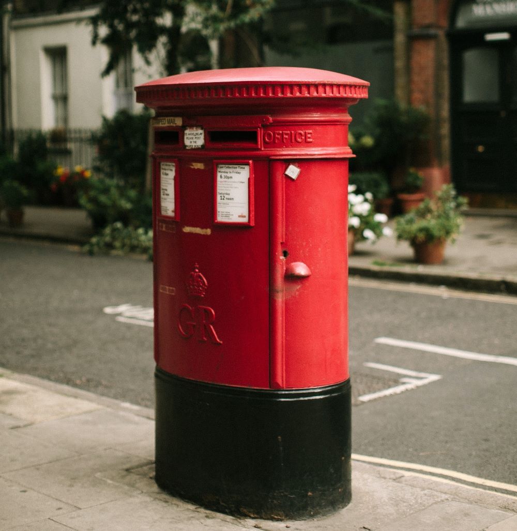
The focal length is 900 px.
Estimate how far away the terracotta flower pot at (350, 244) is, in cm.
1214.1
